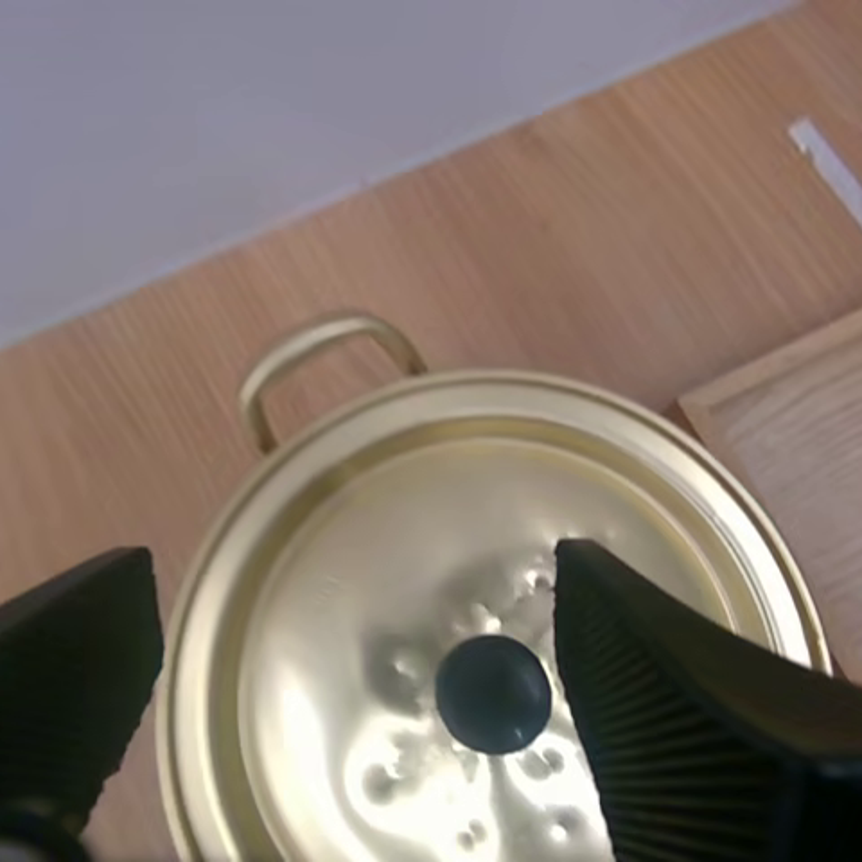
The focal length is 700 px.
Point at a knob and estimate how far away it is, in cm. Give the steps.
Position in the image: (492, 695)
Edge pixels: (493, 634), (493, 755)
Span in pixels = 755 - 634 = 121 px
Real span ≈ 2.6 cm
Depth = focal length * real span / span in pixels = 700 * 2.6 / 121 = 15.0 cm
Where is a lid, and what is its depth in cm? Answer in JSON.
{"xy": [372, 613], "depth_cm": 18.9}
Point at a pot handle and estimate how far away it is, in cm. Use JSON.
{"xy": [315, 336], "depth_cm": 19.0}
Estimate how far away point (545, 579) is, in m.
0.19
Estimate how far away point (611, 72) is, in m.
0.32
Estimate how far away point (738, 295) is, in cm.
29.3
